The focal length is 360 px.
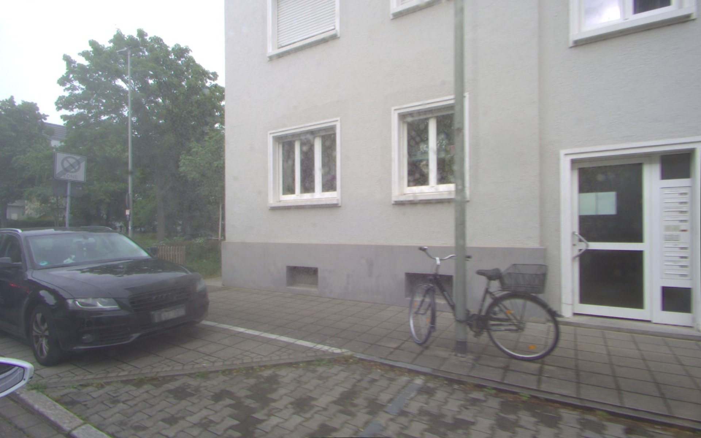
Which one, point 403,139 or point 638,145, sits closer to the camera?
point 638,145

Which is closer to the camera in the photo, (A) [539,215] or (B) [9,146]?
(A) [539,215]

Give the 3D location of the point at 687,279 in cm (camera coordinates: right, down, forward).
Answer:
(423, 65, 451)

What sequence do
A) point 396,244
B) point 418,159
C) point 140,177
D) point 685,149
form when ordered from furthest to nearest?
point 140,177
point 418,159
point 396,244
point 685,149

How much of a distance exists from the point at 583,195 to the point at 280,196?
559 cm

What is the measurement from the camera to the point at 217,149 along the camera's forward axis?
53.9 feet

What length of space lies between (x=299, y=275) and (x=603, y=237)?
5.31 meters

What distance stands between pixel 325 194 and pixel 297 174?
0.85 meters

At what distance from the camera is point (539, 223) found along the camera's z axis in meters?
5.10

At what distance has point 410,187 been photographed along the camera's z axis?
248 inches

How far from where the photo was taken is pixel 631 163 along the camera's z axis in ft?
15.8

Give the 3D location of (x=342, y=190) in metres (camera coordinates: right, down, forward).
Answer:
(-0.16, -0.64, 6.79)

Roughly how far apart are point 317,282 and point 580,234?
463 cm

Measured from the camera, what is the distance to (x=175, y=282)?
4.40 m

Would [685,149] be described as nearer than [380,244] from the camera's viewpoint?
Yes

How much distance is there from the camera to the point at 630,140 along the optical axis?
4640 mm

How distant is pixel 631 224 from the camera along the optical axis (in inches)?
189

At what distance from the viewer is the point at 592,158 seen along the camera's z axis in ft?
16.1

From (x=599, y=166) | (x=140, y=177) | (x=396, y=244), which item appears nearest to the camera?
(x=599, y=166)

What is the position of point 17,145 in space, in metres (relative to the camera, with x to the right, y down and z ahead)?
(-29.05, -6.71, 31.21)

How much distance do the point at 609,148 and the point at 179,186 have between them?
30.7 m

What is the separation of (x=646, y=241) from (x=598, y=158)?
118 cm

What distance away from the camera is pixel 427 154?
6.54 meters
